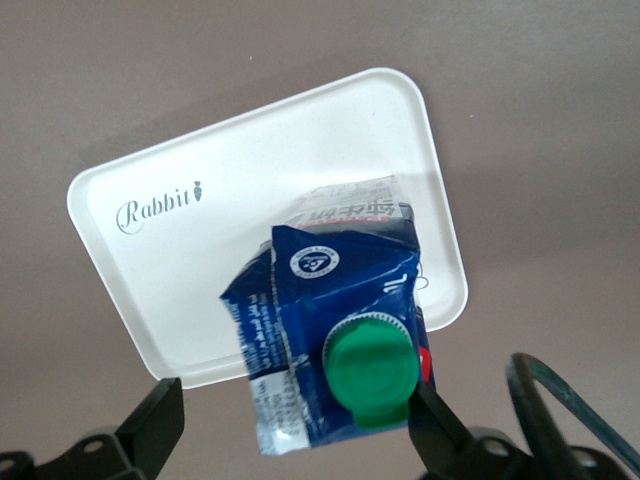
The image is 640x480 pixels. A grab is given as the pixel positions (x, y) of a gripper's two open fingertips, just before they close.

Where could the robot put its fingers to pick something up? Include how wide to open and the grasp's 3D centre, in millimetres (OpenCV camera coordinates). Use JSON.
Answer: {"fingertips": [[221, 319], [432, 349]], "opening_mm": 83, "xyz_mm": [1, 36, 151]}

